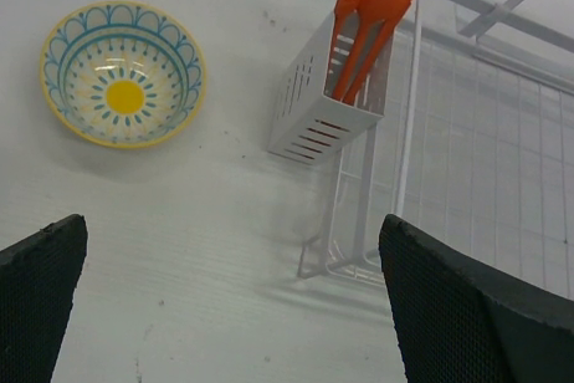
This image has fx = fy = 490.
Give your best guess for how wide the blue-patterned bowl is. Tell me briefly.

I'd estimate 11.9 cm.

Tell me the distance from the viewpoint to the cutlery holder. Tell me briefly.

About 36.5 cm from the camera.

